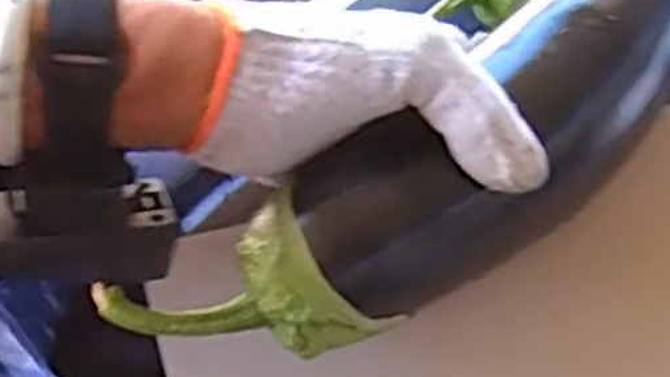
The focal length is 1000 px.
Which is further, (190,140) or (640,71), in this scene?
(640,71)

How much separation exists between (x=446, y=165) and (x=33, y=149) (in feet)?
0.473

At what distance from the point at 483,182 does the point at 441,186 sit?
0.063 feet

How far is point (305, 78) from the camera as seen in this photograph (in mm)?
326

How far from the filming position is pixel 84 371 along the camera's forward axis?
54.8cm

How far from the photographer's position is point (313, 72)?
1.068ft

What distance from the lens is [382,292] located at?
0.360 metres

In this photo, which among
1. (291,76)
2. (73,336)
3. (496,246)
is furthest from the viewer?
(73,336)

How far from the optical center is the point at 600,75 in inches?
15.46

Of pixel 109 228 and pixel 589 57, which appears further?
pixel 589 57

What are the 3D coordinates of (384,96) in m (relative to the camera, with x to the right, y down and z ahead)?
(0.016, -0.031, 0.334)

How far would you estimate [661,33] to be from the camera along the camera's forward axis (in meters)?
0.407

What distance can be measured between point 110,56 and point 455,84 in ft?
0.374

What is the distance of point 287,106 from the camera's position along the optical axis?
0.329m

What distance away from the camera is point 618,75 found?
1.296 ft

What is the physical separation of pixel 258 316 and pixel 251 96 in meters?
0.078

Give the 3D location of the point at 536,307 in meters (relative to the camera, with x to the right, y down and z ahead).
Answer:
(0.082, 0.048, 0.412)

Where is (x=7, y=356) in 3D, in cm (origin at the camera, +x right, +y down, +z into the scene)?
(-14.6, 7.5, 44.4)

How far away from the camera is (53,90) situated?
318 millimetres

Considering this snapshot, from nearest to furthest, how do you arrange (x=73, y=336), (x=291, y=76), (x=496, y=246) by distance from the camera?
(x=291, y=76)
(x=496, y=246)
(x=73, y=336)

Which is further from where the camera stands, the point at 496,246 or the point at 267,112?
the point at 496,246

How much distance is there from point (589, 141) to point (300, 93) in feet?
0.408

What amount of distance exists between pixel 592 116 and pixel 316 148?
4.38 inches
